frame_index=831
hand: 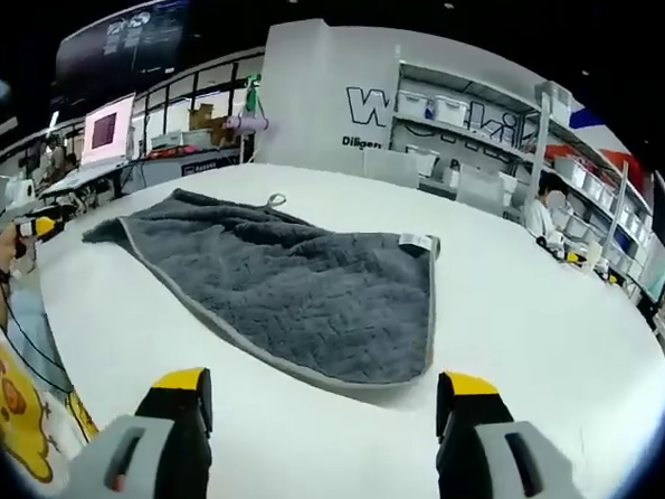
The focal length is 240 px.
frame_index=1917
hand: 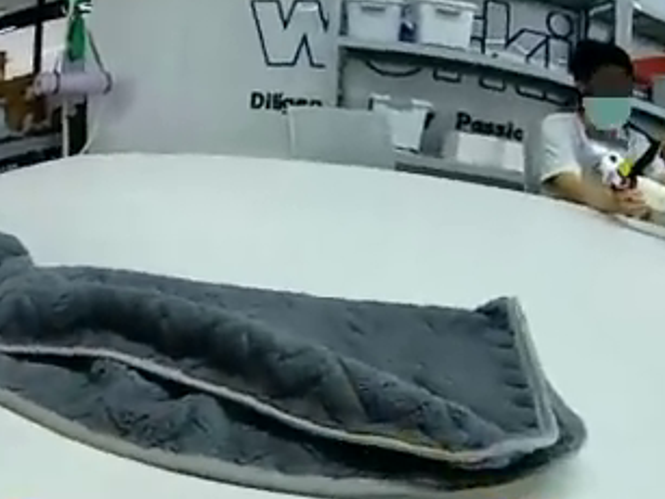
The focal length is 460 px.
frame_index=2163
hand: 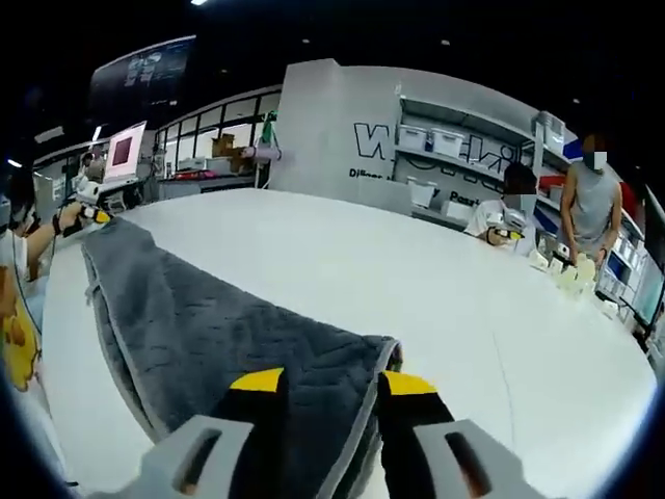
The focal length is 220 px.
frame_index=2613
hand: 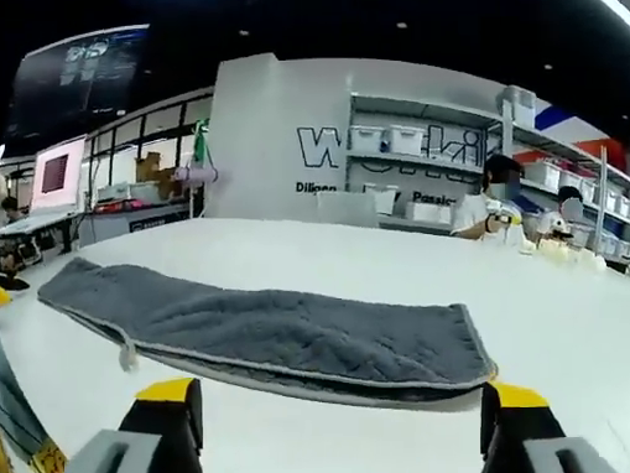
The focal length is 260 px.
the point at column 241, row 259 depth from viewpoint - 60.0 cm.
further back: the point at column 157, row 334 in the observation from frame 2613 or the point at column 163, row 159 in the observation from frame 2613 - The point at column 163, row 159 in the observation from frame 2613.
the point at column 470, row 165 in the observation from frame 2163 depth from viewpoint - 153.4 cm.
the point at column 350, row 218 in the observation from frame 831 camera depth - 55.0 cm.
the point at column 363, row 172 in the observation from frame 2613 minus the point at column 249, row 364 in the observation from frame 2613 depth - 252.2 cm.
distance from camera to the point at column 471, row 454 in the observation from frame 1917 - 17.2 cm.
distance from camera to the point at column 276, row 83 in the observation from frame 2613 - 268.4 cm.
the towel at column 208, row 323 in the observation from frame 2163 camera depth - 16.6 cm.
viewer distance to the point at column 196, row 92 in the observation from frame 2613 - 340.7 cm.
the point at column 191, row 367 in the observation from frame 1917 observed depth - 22.1 cm.
